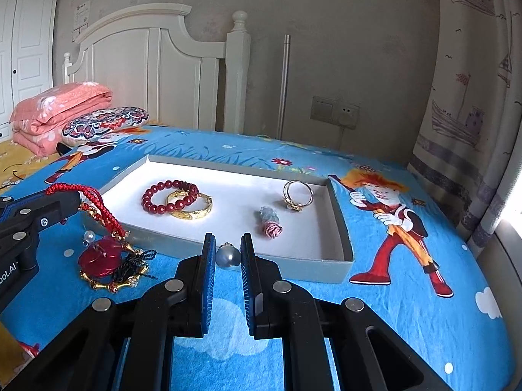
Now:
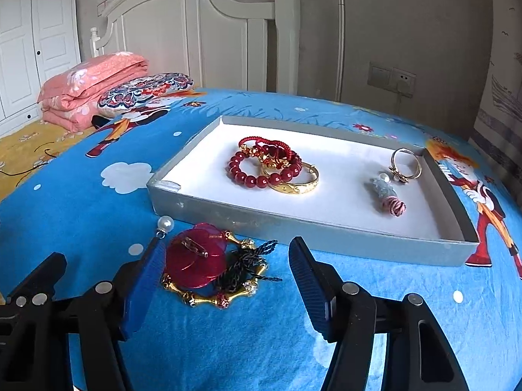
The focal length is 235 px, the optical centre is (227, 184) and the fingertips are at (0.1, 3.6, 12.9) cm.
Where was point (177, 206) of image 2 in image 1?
[99, 224]
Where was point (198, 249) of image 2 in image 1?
[101, 251]
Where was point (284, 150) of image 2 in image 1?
[187, 185]
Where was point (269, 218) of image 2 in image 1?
[157, 236]
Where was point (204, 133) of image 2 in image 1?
[130, 169]
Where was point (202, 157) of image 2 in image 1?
[127, 189]
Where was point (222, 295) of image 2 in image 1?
[113, 283]
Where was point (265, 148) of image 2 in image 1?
[175, 182]
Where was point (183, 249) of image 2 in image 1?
[93, 251]
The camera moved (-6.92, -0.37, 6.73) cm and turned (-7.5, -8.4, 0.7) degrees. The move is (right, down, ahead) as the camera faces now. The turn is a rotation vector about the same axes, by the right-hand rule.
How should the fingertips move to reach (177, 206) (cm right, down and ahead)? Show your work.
Match in image 1: (99, 224)
Lens distortion: too large to triangulate
Depth by eye ≈ 18.4 cm
Right of the camera = (x − centre x) × depth / focal length = (177 − 227) × 18.4 / 235 = -3.9 cm
Down from the camera = (y − centre y) × depth / focal length = (206 − 184) × 18.4 / 235 = 1.7 cm
From the fingertips = (right, down, depth) − fingertips = (-3.9, 1.7, 18.4) − (0.1, 3.6, 12.9) = (-4.0, -1.9, 5.5) cm
Between the fingers? no
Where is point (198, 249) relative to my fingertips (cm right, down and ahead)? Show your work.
Match in image 1: (101, 251)
Lens distortion: too large to triangulate
Depth by eye ≈ 14.6 cm
Right of the camera ≈ -1.9 cm
Down from the camera ≈ 4.2 cm
From the fingertips = (right, down, depth) − fingertips = (-1.9, 4.2, 14.6) − (0.1, 3.6, 12.9) = (-2.0, 0.6, 1.7) cm
Between the fingers? maybe
